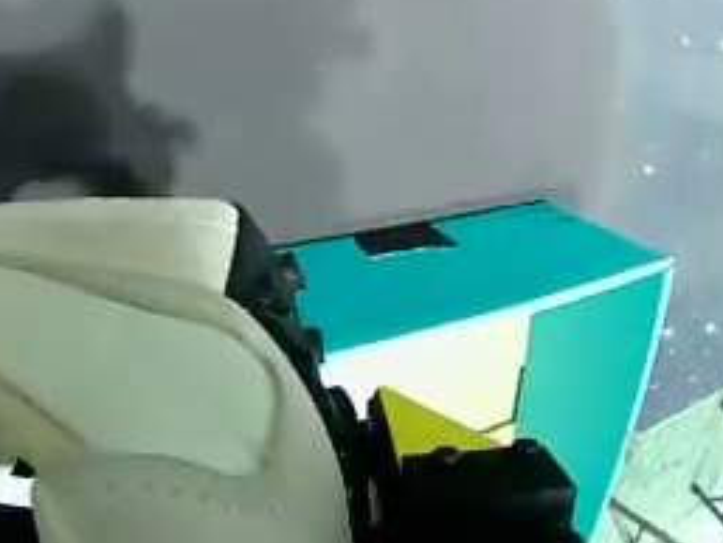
Give the depth of the spot at pixel (685, 66) relative to the camera. No need to be exact. Say it as you would aloud. Answer: Four hundred eighty millimetres.
What depth does the camera see the spot at pixel (693, 178) at? No need to be exact. Say it as you would aloud. Answer: Five hundred thirty-six millimetres.
Is it the case that the spot at pixel (158, 57) is closer to the camera than the spot at pixel (299, 130)? (yes/no) Answer: Yes.
